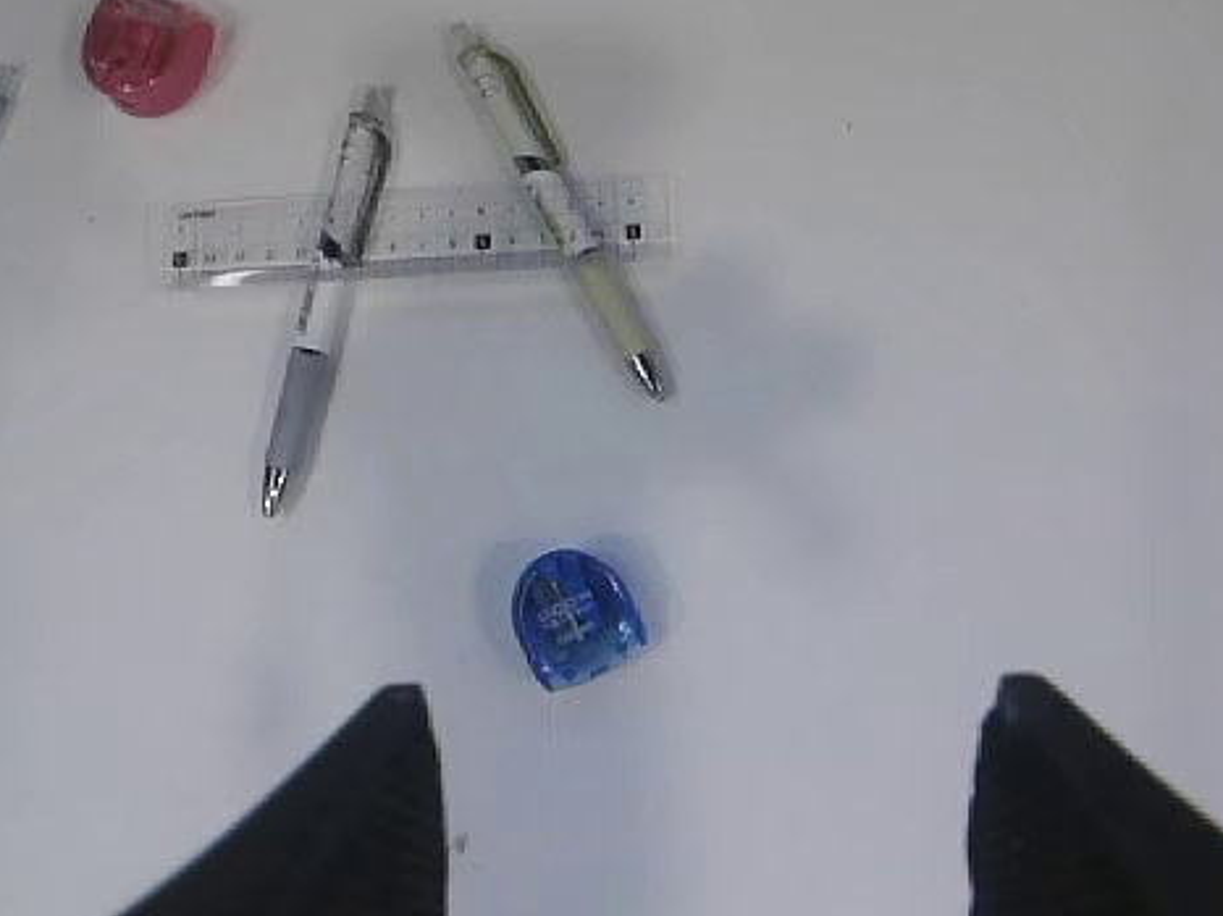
the blue pencil sharpener at (581, 625) breadth	3.6 cm
range to the pink pencil sharpener at (148, 43)	43.4 cm
distance the pink pencil sharpener at (148, 43) to the blue pencil sharpener at (581, 625)	24.4 cm
